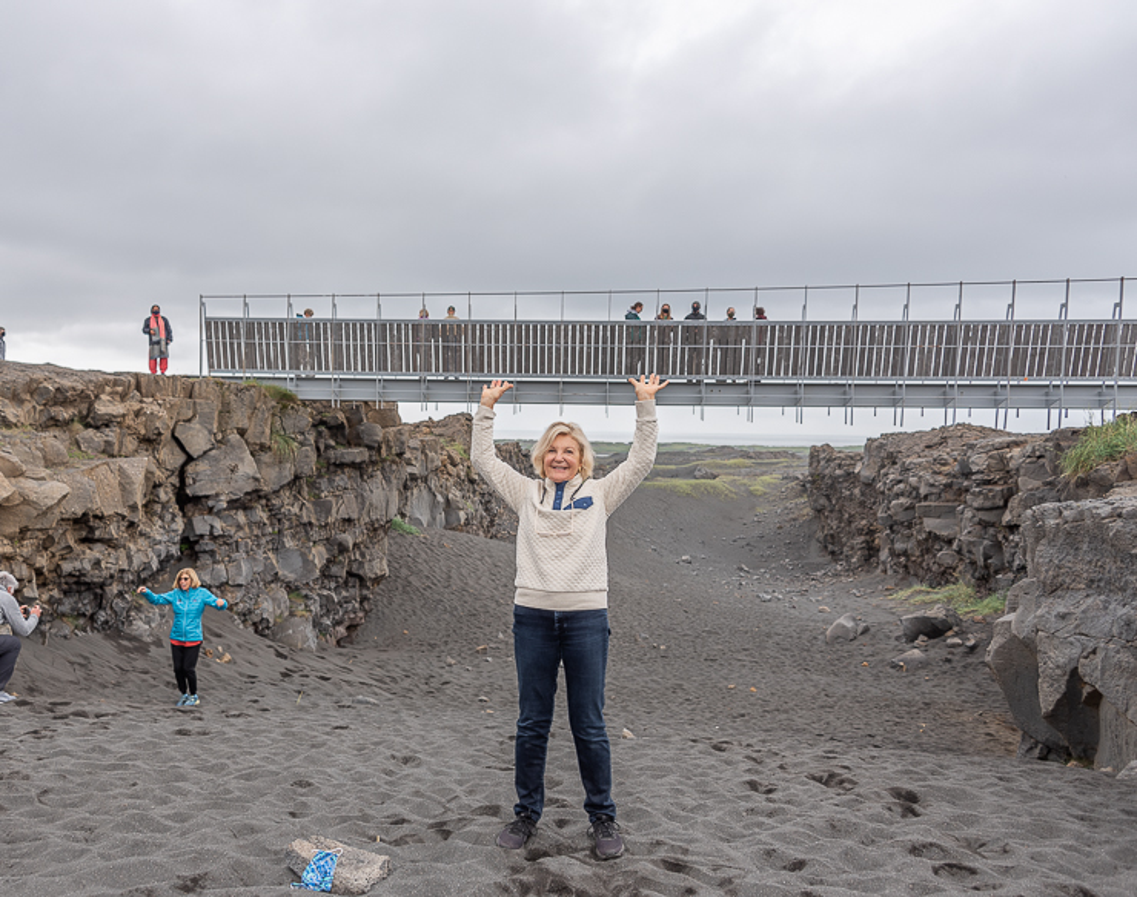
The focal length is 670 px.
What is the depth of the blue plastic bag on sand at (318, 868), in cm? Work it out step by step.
Opposite edges: (291, 886), (340, 849)
Actual size ~ 29.9 cm
Apparent size = sqrt((340 - 291)**2 + (886 - 849)**2) = 61 px
Depth = focal length * actual size / apparent size = 670 * 29.9 / 61 = 328.4 cm
